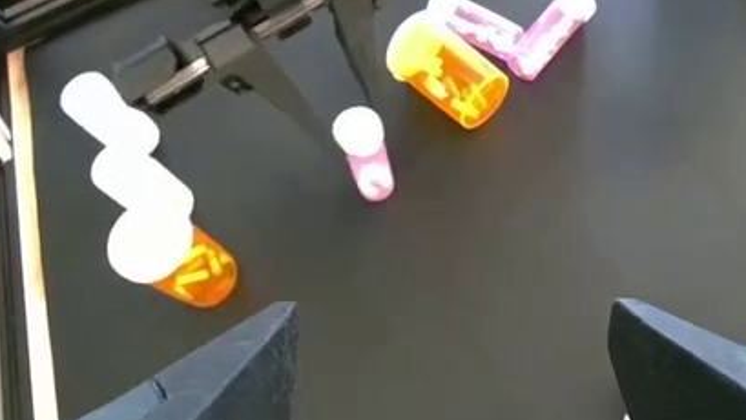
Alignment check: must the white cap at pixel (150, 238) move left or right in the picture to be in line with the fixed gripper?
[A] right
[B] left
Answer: A
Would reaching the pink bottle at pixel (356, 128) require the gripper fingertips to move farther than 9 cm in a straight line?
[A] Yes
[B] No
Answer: A
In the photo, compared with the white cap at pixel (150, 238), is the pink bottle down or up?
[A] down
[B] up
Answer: B
